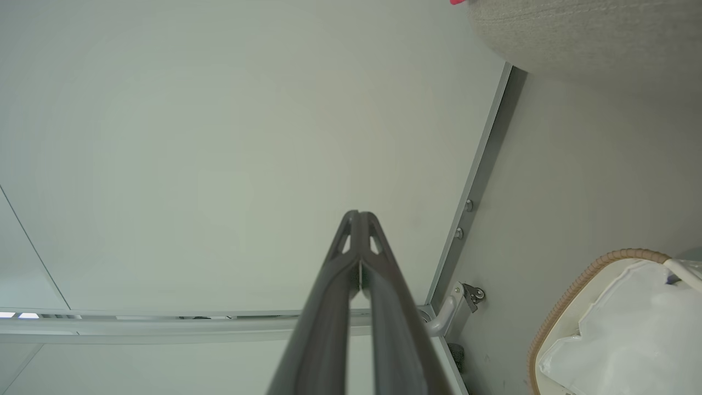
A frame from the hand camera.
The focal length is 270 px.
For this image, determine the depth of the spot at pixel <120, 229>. 0.683 metres.
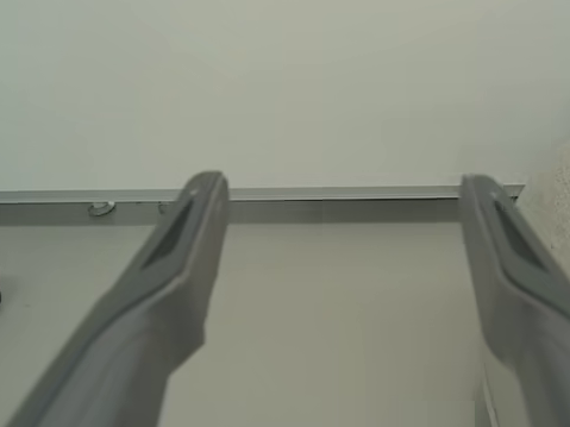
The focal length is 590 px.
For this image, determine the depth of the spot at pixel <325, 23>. 0.611 metres.
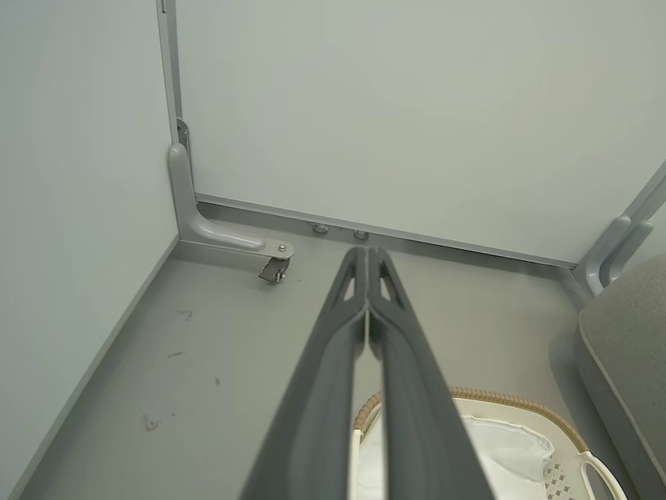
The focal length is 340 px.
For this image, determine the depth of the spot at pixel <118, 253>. 0.447 metres.
